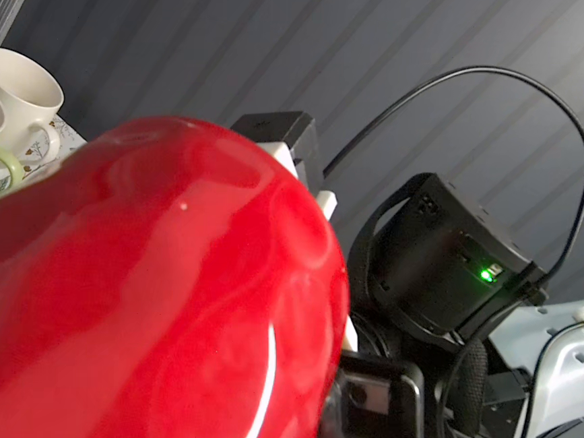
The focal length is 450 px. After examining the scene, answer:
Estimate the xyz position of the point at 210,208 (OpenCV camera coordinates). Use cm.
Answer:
(-1.5, -0.2, 8.1)

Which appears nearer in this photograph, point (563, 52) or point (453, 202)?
point (453, 202)

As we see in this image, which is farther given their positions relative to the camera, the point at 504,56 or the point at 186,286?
the point at 504,56

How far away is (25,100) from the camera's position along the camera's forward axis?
44.9cm

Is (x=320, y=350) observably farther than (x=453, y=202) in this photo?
No

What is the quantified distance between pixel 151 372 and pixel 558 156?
2.193 ft

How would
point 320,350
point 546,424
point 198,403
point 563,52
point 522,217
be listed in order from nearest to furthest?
point 198,403 < point 320,350 < point 546,424 < point 563,52 < point 522,217

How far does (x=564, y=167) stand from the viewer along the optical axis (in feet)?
2.041

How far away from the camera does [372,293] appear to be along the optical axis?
22.7 cm

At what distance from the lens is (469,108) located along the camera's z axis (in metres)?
0.606

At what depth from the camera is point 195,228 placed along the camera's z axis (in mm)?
77

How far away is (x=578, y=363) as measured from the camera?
0.277 metres

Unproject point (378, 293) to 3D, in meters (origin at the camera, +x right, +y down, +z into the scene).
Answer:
(0.040, 0.032, 0.225)

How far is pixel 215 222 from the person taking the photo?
79 mm

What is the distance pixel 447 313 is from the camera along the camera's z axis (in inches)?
8.59

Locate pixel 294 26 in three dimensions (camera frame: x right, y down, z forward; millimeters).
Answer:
(0, -238, 586)

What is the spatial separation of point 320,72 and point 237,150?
542 mm

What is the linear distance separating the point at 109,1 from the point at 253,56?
8.51 inches

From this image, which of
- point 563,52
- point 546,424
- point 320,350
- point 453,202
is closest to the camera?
point 320,350

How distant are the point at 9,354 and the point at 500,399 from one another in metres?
0.259

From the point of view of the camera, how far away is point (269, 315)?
7.6cm

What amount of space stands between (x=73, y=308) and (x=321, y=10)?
0.582 m

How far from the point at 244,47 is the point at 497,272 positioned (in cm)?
48.6
